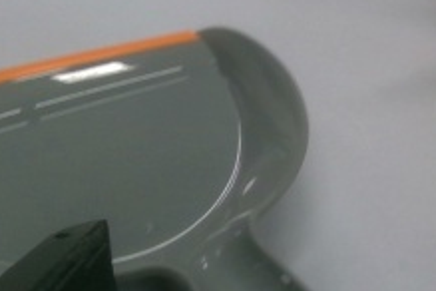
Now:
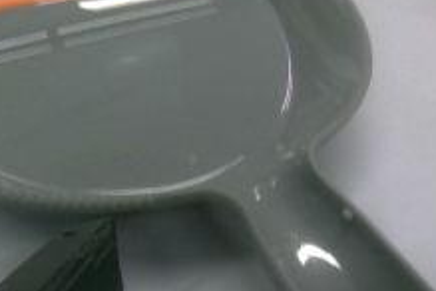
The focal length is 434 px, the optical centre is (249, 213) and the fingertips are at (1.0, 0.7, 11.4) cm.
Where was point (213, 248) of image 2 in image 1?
out of view
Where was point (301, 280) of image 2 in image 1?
out of view
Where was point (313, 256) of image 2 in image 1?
out of view
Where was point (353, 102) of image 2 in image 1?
[294, 167]
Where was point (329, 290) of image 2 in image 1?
out of view
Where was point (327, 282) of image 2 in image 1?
out of view
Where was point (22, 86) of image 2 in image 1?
out of view
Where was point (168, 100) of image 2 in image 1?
[133, 169]
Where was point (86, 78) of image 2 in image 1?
[58, 151]
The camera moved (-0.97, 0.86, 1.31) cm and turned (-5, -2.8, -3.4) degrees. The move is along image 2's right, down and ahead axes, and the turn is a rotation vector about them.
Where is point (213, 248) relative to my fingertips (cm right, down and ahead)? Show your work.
Same point in image 1: out of view, so can't triangulate
Depth ~ 14.0 cm
Right of the camera = (x - centre x) * depth / focal length = (213 - 249) * 14.0 / 434 = -1.2 cm
Down from the camera = (y - centre y) * depth / focal length = (248 - 213) * 14.0 / 434 = 1.1 cm
From the fingertips = (right, down, depth) - fingertips = (-1.2, 1.1, 14.0) - (1.0, 0.7, 11.4) = (-2.2, 0.4, 2.6) cm
Would the fingertips close on that exact spot? no
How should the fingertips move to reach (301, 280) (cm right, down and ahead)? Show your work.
Same point in image 1: out of view, so can't triangulate
Depth ~ 12.4 cm
Right of the camera = (x - centre x) * depth / focal length = (301 - 249) * 12.4 / 434 = 1.5 cm
Down from the camera = (y - centre y) * depth / focal length = (280 - 213) * 12.4 / 434 = 1.9 cm
From the fingertips = (right, down, depth) - fingertips = (1.5, 1.9, 12.4) - (1.0, 0.7, 11.4) = (0.5, 1.2, 1.0) cm
Would the fingertips close on that exact spot? maybe
